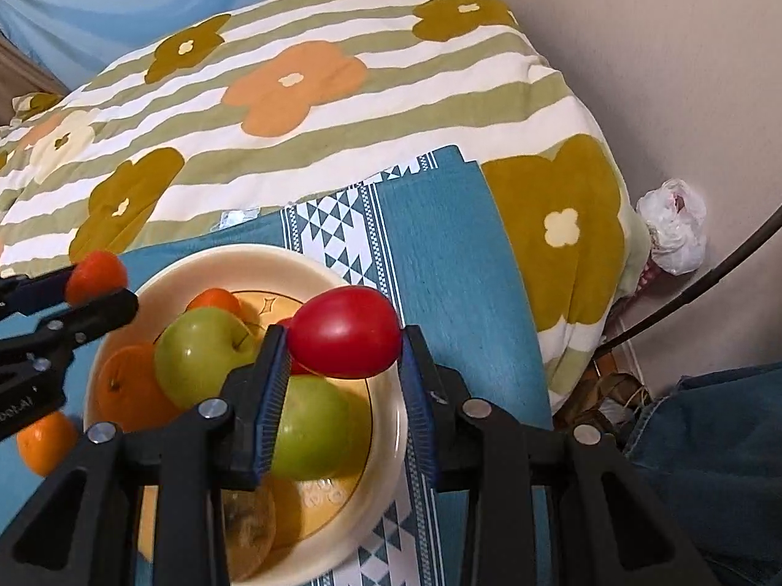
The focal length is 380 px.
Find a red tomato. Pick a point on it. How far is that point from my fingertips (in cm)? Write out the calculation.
Where the fingertips would meet: at (344, 346), depth: about 12.9 cm
Red tomato: at (343, 332), depth: about 10.6 cm
Forward = object depth - fingertip depth = 10.6 - 12.9 = -2.3 cm
Right of the fingertips: about 0.0 cm
Down from the fingertips: about -1.1 cm
Straight-line distance = sqrt(forward^2 + right^2 + down^2) = sqrt((-2.3)^2 + 0.0^2 + (-1.1)^2) = 2.5 cm
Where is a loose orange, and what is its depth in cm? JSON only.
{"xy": [46, 439], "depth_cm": 17.1}
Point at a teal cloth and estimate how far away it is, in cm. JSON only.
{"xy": [451, 252], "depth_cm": 21.8}
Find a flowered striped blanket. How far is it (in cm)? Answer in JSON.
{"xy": [291, 93], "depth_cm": 65.6}
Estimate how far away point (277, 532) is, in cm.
15.4
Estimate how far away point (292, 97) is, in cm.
65.0
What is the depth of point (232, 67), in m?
0.758
